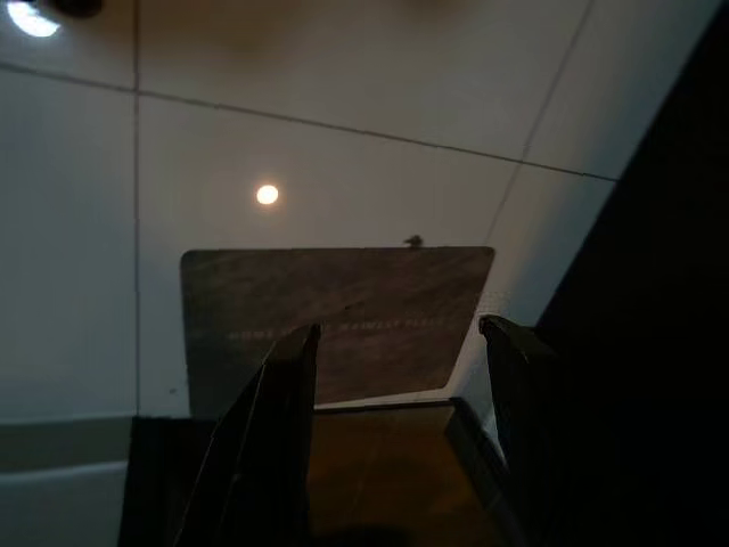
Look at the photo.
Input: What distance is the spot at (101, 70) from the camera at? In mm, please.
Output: 491
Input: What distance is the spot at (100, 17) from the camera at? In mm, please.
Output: 467
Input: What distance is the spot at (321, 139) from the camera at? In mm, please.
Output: 607
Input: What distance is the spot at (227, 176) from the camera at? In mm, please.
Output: 595
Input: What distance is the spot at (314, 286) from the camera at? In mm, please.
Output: 732
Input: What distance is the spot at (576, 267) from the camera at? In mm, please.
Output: 890
